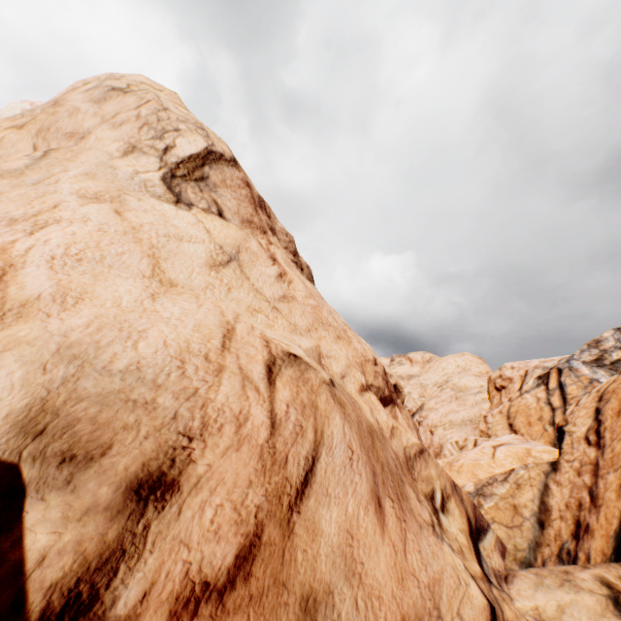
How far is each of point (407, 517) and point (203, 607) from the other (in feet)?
10.1

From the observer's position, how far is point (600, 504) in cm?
1139

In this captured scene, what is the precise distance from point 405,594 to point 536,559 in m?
16.0

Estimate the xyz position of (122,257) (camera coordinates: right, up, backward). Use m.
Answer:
(-2.75, 0.77, -4.54)

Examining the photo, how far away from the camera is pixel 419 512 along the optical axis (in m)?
4.87

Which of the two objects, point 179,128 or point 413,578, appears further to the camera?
point 179,128

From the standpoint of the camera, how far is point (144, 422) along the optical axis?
2982 mm

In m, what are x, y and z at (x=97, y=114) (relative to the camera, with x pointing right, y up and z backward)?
(-5.38, 4.96, -7.84)

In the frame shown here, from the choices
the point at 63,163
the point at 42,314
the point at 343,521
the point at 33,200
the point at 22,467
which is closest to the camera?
the point at 22,467

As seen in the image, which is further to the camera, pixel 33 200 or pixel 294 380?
pixel 33 200

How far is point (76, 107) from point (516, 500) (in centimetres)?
2351

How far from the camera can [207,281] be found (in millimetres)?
5520

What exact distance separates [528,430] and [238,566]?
28.3m

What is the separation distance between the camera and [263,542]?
2.97 m

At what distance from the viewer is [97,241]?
445 cm

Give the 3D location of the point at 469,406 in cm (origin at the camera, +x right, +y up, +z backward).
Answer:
(1702, -1025, -3331)

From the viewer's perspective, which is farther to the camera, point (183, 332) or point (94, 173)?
point (94, 173)

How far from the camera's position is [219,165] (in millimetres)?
8438

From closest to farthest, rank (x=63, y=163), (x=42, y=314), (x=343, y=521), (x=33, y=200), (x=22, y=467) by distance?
(x=22, y=467) < (x=42, y=314) < (x=343, y=521) < (x=33, y=200) < (x=63, y=163)

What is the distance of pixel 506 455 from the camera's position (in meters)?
22.2

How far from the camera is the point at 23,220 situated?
4.11m

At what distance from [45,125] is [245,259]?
6.12 meters

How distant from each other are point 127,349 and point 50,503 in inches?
58.6
